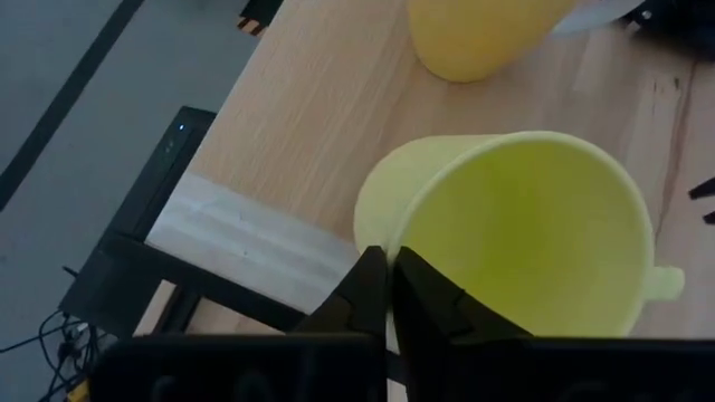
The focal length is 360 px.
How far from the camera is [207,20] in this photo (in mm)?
1296

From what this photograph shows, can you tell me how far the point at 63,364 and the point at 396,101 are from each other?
1314 millimetres

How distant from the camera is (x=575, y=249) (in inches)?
5.31

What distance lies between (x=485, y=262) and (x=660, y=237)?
1.025 ft

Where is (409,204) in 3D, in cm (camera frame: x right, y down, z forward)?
(1.3, 0.0, 9.6)

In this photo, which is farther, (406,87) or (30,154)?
(30,154)

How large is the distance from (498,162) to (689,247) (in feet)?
1.157

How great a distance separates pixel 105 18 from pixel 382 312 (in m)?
1.684

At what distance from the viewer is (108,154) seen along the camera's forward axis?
3.831ft

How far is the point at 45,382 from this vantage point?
39.88 inches

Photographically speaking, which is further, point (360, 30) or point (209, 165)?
point (360, 30)

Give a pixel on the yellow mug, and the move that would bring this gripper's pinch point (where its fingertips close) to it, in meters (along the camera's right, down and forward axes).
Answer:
(525, 228), offset (0.059, -0.009, 0.040)

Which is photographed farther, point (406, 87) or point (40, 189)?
point (40, 189)

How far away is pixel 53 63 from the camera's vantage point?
4.062 feet

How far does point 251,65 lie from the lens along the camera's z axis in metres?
0.215

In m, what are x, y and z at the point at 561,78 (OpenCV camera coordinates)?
(0.223, -0.140, 0.398)

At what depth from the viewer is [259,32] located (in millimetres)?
1266

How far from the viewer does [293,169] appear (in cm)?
20.4
